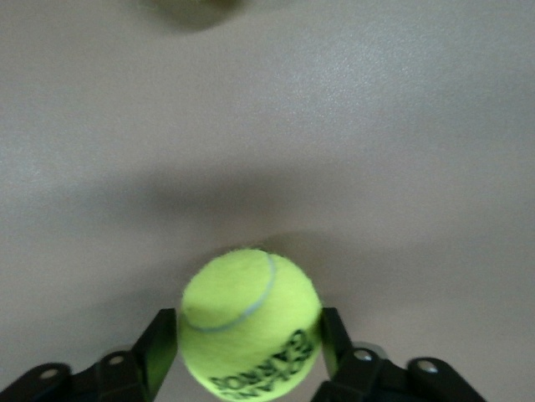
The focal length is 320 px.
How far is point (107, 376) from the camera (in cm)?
10.1
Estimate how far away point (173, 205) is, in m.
0.174
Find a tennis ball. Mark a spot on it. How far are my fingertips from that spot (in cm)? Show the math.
Where the fingertips would meet: pixel (248, 320), depth ~ 16.4 cm
Tennis ball: pixel (249, 338), depth ~ 11.9 cm
Ahead = object depth - fingertip depth = 11.9 - 16.4 = -4.5 cm
Right of the fingertips ~ 0.3 cm
Down from the fingertips ~ -1.0 cm
Distance = sqrt(ahead**2 + right**2 + down**2) = sqrt((-4.5)**2 + 0.3**2 + (-1.0)**2) = 4.6 cm
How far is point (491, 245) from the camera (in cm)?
17.2
